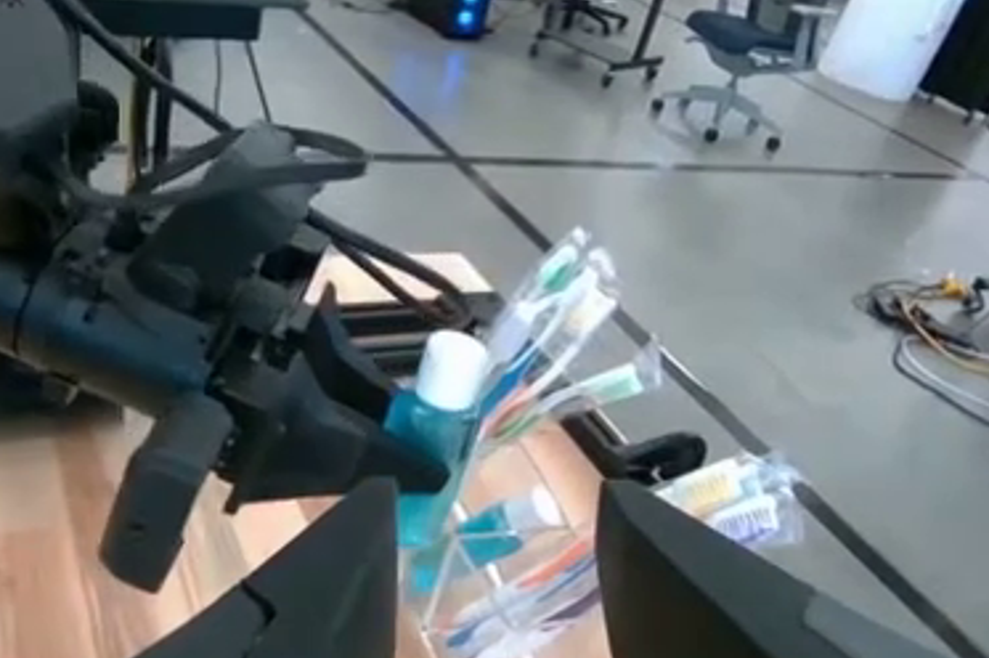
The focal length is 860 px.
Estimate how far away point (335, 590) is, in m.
0.074
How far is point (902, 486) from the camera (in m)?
2.300
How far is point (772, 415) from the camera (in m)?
2.457
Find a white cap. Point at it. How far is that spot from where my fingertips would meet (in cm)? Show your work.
Where the fingertips would meet: pixel (500, 513), depth: about 10.9 cm
White cap: pixel (454, 354), depth: about 30.7 cm
Forward = object depth - fingertip depth = 30.7 - 10.9 = 19.8 cm
Right of the fingertips: about 0.3 cm
Down from the fingertips: about -2.3 cm
Straight-line distance = sqrt(forward^2 + right^2 + down^2) = sqrt(19.8^2 + 0.3^2 + (-2.3)^2) = 19.9 cm
